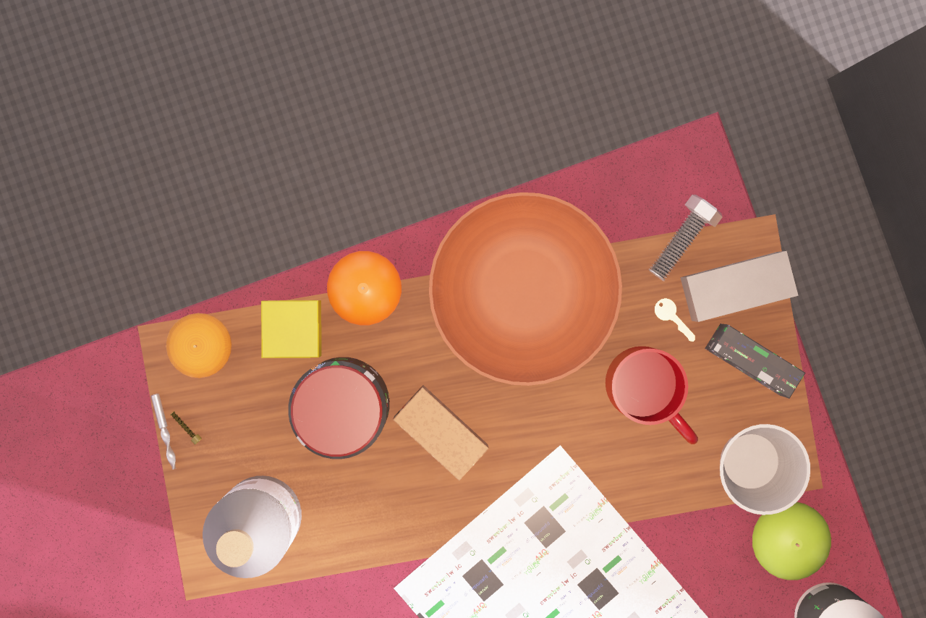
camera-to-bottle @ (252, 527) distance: 2.08 m
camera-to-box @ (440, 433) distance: 2.26 m
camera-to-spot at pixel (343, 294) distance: 2.26 m
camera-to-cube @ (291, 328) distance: 2.27 m
